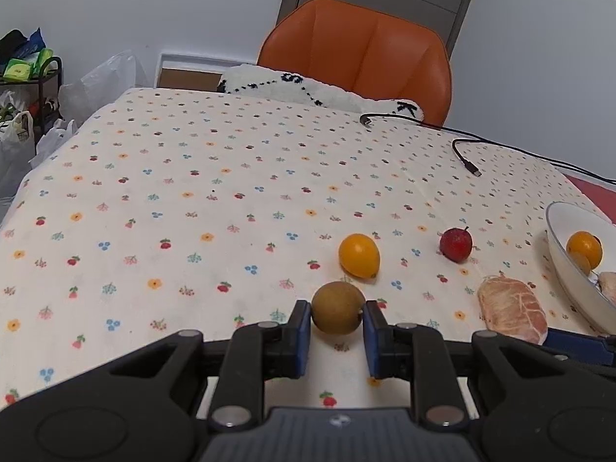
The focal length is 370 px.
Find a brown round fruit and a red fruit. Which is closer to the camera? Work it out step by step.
Brown round fruit: pixel (338, 301), depth ~ 15.6 cm
Red fruit: pixel (455, 241), depth ~ 25.9 cm
Depths: 15.6 < 25.9
Closer to the camera: brown round fruit
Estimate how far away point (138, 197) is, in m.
0.22
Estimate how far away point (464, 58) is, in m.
1.59
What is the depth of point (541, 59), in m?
1.15
